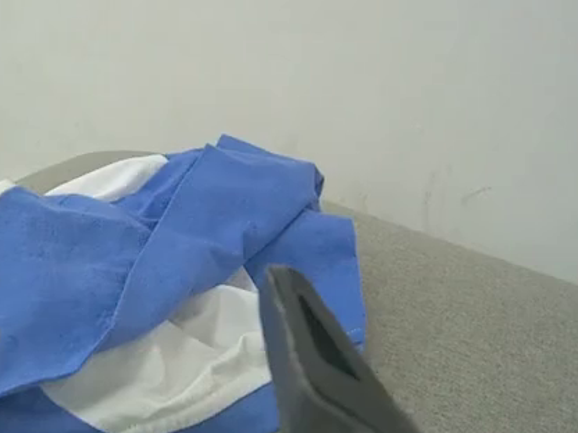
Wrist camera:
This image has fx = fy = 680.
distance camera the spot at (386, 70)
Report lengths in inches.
The depth is 26.0 inches.
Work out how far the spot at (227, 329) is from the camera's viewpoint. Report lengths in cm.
The spot at (227, 329) sits about 32.6 centimeters away.
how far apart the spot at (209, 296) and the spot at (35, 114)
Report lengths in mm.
Straight line: 603 millimeters.
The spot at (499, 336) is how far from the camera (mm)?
I'd estimate 409 millimeters.
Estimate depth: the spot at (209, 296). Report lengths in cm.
About 33.1 centimeters from the camera.
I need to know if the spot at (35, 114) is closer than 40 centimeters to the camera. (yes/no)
No
